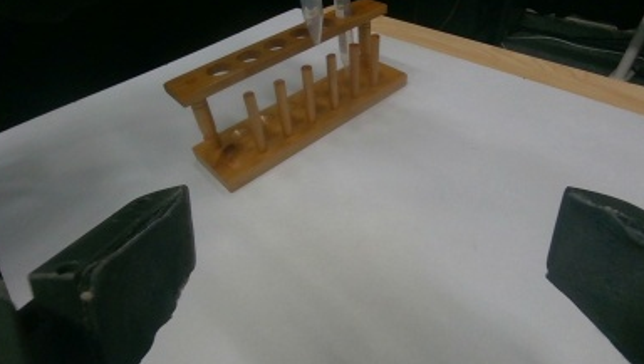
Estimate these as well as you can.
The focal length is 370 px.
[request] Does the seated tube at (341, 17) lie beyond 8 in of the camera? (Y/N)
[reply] Y
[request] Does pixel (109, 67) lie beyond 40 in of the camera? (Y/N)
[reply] N
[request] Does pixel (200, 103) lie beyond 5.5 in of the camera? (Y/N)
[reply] Y
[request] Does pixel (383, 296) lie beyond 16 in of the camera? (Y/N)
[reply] N
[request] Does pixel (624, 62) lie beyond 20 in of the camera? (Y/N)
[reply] Y
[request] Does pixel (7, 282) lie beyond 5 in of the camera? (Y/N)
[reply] Y
